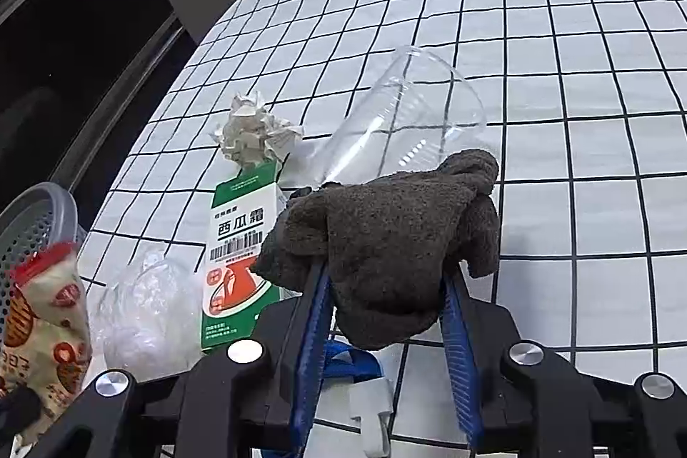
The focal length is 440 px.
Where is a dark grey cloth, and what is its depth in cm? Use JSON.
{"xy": [387, 237], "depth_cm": 10.7}
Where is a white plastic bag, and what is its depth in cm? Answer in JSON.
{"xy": [145, 318], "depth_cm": 20.1}
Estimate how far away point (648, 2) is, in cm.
30.3
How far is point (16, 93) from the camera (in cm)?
49.9
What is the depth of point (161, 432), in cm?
6.0
